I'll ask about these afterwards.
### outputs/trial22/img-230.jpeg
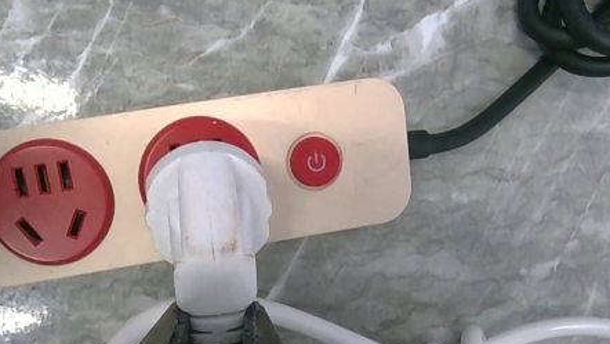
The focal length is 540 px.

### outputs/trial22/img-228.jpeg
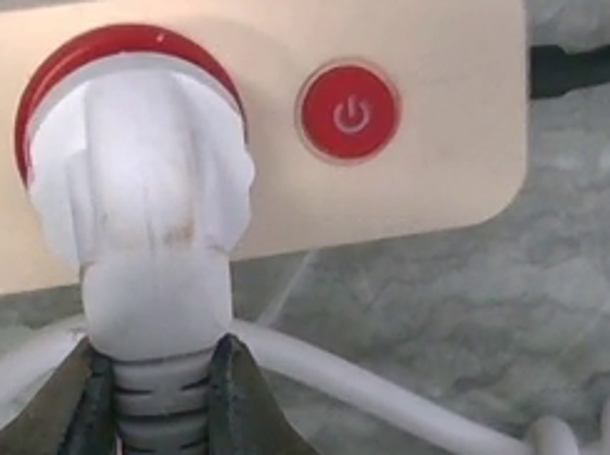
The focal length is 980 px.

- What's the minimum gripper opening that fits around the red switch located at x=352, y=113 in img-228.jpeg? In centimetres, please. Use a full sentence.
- The red switch located at x=352, y=113 in img-228.jpeg is roughly 1.6 centimetres across.
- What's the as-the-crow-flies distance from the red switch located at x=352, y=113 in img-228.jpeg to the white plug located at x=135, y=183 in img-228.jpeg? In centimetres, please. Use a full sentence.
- The distance separating the red switch located at x=352, y=113 in img-228.jpeg and the white plug located at x=135, y=183 in img-228.jpeg is roughly 4.6 centimetres.
